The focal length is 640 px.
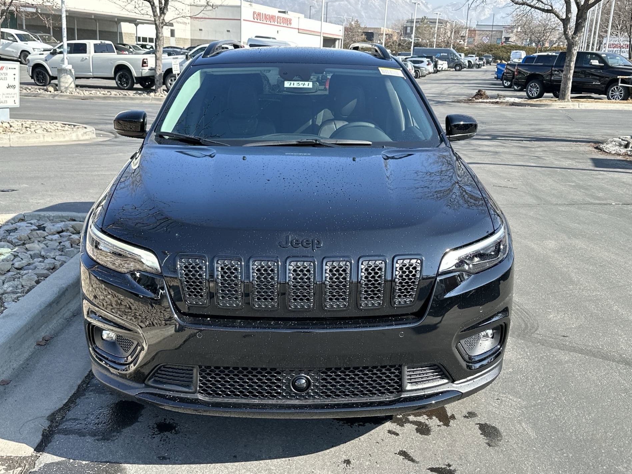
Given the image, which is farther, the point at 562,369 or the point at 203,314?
the point at 562,369

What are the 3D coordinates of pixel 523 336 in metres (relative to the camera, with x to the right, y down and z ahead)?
(1.39, 0.67, 4.27)

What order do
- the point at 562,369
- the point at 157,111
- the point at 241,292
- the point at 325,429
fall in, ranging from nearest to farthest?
the point at 241,292
the point at 325,429
the point at 562,369
the point at 157,111

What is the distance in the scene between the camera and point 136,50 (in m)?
33.1

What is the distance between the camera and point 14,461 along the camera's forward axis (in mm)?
2833

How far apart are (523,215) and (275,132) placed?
442 centimetres

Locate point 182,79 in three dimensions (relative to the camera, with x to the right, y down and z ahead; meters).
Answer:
(-0.95, -1.12, 4.53)

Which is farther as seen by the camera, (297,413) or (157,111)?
(157,111)

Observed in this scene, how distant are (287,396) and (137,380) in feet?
2.13

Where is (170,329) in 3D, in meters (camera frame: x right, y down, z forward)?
(-0.60, 0.38, 2.63)

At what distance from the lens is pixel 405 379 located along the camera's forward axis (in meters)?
2.71

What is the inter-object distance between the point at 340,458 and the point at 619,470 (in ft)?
4.14

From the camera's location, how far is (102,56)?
81.7 feet

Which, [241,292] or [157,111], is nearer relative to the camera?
[241,292]

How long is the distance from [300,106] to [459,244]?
1.95 metres

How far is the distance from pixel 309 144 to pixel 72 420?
2018 mm

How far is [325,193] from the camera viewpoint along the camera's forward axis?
3035mm

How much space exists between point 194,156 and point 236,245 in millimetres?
1125

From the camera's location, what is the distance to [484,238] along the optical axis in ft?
9.46

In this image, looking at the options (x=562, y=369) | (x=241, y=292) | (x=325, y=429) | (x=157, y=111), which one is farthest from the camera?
(x=157, y=111)

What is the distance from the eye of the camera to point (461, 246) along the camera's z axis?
278 centimetres

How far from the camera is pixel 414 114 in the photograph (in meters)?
4.40

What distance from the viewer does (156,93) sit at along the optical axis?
74.9 ft
